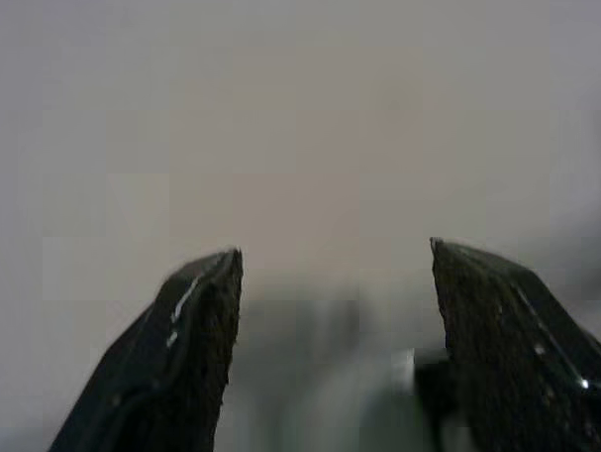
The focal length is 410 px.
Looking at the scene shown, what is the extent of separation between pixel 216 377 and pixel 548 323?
0.06 meters

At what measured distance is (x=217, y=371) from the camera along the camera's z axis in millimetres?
84

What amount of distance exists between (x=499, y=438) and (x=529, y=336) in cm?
2.1

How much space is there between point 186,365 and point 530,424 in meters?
0.06

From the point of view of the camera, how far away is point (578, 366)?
0.06 meters

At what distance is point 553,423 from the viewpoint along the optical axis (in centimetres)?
6.1

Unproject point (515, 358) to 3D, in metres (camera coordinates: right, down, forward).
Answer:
(0.036, 0.022, 0.068)

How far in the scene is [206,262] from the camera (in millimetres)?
91

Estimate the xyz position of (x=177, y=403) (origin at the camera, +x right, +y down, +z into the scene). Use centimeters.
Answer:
(-2.0, 2.9, 6.5)

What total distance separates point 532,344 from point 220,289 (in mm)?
58

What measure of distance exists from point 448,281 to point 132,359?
0.07 meters

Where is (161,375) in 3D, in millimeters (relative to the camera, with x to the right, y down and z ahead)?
(-21, 22, 61)

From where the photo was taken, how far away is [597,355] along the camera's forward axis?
61mm

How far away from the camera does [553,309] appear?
0.07m

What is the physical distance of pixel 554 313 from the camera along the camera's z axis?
2.63 inches

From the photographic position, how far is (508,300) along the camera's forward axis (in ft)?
0.23

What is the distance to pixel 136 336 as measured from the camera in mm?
67
